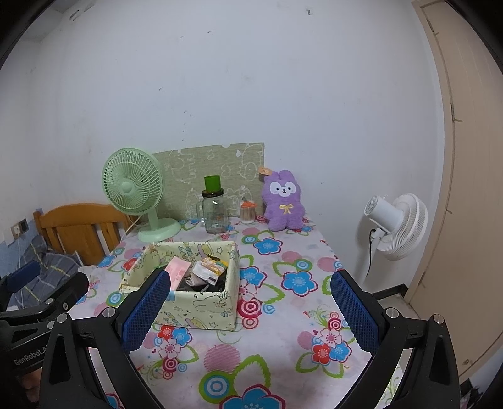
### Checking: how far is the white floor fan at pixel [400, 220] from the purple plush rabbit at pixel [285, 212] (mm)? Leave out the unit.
472

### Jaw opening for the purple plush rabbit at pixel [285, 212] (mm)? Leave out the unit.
119

